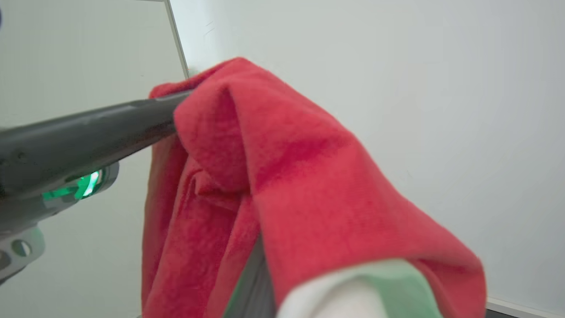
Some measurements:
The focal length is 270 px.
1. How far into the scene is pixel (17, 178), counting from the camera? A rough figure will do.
9 cm
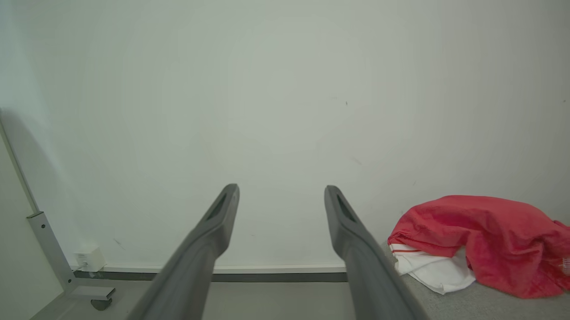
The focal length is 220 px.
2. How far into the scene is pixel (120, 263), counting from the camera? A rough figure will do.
86 cm
